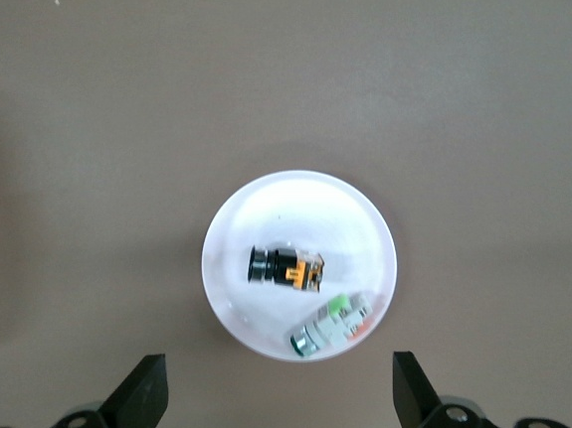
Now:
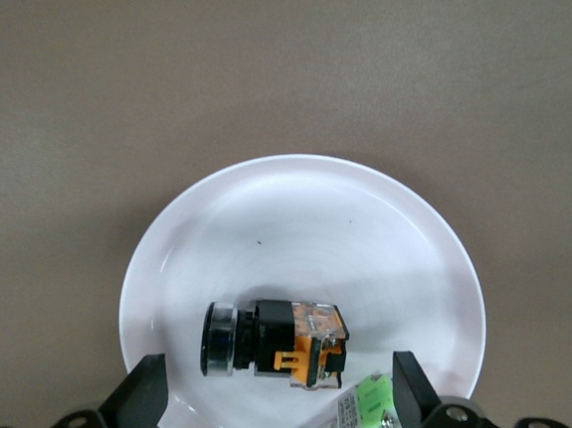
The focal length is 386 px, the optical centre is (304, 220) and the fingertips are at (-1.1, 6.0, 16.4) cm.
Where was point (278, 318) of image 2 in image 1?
[288, 254]
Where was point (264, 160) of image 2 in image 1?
[283, 173]
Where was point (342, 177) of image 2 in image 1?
[325, 184]
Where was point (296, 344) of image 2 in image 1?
[297, 266]
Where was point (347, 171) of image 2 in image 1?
[328, 181]
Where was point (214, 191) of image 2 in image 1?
[256, 189]
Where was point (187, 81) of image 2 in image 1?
[242, 131]
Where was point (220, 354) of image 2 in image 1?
[258, 270]
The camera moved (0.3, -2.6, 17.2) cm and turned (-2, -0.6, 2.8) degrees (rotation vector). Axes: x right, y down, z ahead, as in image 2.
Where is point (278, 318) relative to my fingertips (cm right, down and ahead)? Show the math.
In image 1: (288, 254)
Lens distortion: small
With the camera's turn undone = (288, 254) rotated by (2, 0.6, -2.8) degrees = (293, 241)
Parallax in y = 241 - 318 = -77 px
Pixels from centre = 241 - 220 = 21 px
Depth = (focal length * move down - pixels from centre * move ahead) / parallax = (386 * (-2.6) - 21 * 17.2) / (-77) = (-1003.6 - 361.2) / (-77) = -1364.8 / (-77) = 17.7 cm
Right of the camera = (x - centre x) * depth / focal length = (278 - 304) * 17.7 / 386 = -1.2 cm
Down from the camera = (y - centre y) * depth / focal length = (318 - 220) * 17.7 / 386 = 4.5 cm
From the fingertips = (right, down, depth) - fingertips = (-1.2, 4.5, 17.7) - (-1.1, 6.0, 16.4) = (-0.1, -1.5, 1.3) cm
Would the fingertips close on that exact spot? maybe
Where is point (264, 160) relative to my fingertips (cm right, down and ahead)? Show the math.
In image 1: (283, 173)
Lens distortion: small, but the parallax is too slight for a reliable depth
Depth by eye ≈ 17.9 cm
Right of the camera = (x - centre x) * depth / focal length = (264 - 304) * 17.9 / 386 = -1.9 cm
Down from the camera = (y - centre y) * depth / focal length = (160 - 220) * 17.9 / 386 = -2.8 cm
From the fingertips = (right, down, depth) - fingertips = (-1.9, -2.8, 17.9) - (-1.1, 6.0, 16.4) = (-0.8, -8.8, 1.5) cm
Would the fingertips close on that exact spot? no
